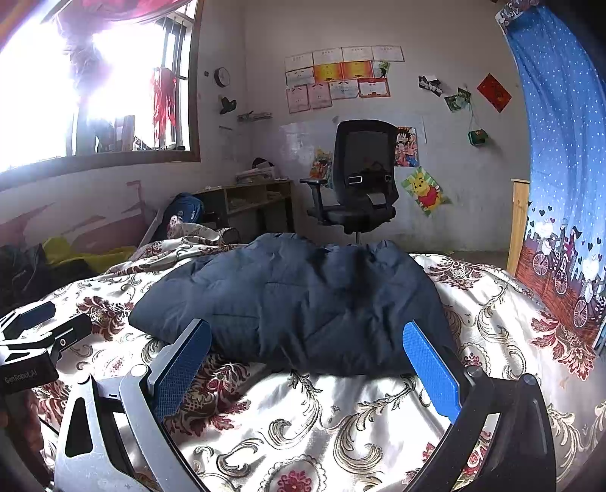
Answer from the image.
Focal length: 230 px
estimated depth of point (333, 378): 296 millimetres
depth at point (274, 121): 2129 millimetres
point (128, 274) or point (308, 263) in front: point (308, 263)
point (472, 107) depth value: 1420 millimetres
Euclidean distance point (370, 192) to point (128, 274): 1250 millimetres
